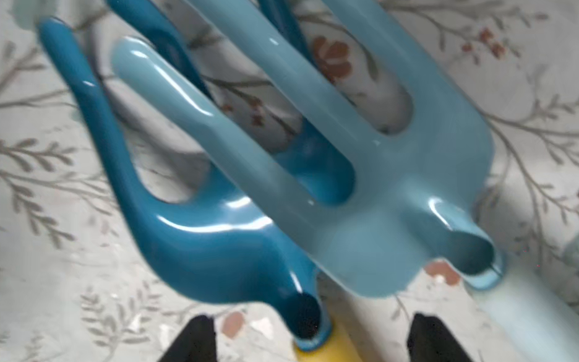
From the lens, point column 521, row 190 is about 14 centimetres away.
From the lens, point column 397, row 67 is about 12 centimetres away.
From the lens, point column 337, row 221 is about 12 centimetres away.
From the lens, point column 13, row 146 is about 15 centimetres away.
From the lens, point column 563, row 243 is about 14 centimetres away.
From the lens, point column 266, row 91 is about 13 centimetres away.
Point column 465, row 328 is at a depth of 16 centimetres.
